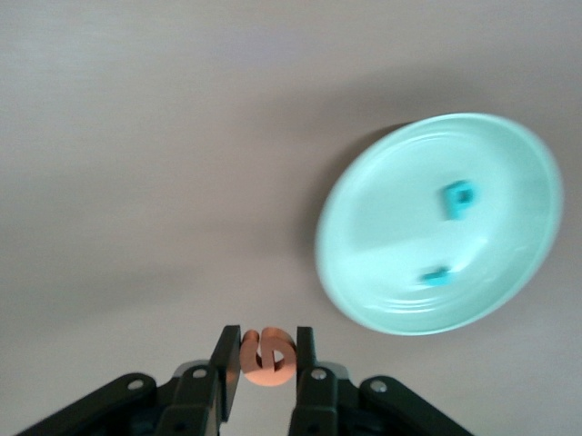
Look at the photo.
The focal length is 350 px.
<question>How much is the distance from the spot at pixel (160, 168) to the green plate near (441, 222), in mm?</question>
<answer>235</answer>
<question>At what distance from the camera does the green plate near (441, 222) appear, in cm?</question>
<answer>30.3</answer>
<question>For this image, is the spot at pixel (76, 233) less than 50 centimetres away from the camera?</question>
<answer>Yes</answer>
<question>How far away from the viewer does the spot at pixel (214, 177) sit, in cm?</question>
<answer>27.2</answer>
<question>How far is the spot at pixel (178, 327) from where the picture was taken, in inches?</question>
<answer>12.8</answer>
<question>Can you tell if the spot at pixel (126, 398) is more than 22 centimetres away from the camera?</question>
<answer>No</answer>
